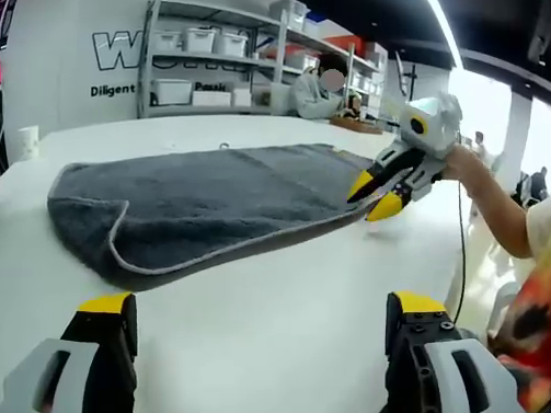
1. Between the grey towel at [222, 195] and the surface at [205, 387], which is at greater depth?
The grey towel at [222, 195] is the farther one.
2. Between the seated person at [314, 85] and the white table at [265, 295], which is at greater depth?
The seated person is the farther one.
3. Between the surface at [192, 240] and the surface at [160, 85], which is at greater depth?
The surface at [160, 85] is the farther one.
